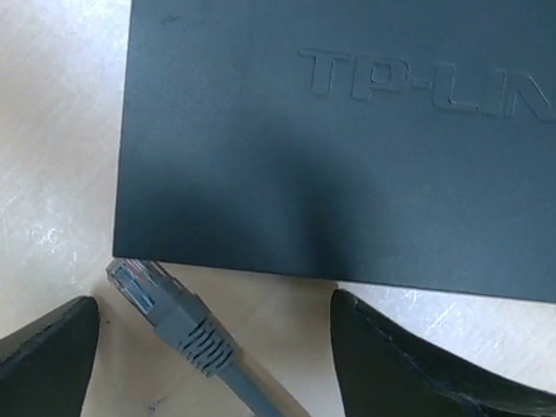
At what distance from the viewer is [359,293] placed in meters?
0.157

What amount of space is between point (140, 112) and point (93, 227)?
0.144 feet

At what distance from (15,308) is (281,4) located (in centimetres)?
11.6

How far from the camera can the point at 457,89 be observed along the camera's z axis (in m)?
0.130

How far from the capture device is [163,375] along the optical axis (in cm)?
15.3

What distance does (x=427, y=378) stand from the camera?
85 mm

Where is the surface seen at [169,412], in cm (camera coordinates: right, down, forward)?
(-3.5, 6.5, 15.4)

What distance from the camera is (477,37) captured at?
0.130 metres

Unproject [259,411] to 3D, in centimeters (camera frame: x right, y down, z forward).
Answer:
(-0.6, 6.1, 14.7)

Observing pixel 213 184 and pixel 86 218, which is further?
pixel 86 218

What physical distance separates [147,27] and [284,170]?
0.048 meters

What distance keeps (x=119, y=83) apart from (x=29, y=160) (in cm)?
3.5

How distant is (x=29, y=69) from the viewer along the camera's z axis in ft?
0.463

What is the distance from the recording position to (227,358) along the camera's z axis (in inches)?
5.68

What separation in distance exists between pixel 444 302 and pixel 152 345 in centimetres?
9.2

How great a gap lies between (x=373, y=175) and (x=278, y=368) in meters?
0.069

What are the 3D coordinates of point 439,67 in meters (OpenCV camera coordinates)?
(0.039, -0.034, 0.129)

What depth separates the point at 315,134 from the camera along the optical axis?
0.417 ft

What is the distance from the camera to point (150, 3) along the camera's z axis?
12.1 cm
